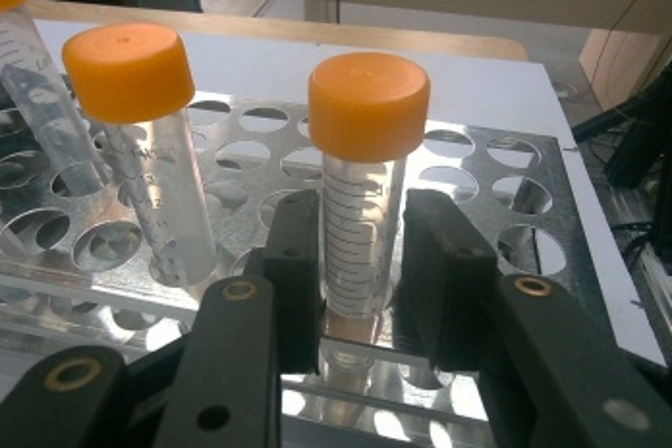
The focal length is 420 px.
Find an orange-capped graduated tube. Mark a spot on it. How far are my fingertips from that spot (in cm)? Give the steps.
Where the fingertips would meet: at (364, 261), depth ≈ 11.2 cm
Orange-capped graduated tube: at (126, 58), depth ≈ 7.0 cm
Ahead = object depth - fingertip depth = 7.0 - 11.2 = -4.2 cm
Right of the fingertips ≈ -4.4 cm
Down from the fingertips ≈ -3.7 cm
Straight-line distance = sqrt(ahead^2 + right^2 + down^2) = sqrt((-4.2)^2 + (-4.4)^2 + (-3.7)^2) = 7.1 cm
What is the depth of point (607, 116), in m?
1.235
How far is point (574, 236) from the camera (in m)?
0.122
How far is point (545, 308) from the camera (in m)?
0.066
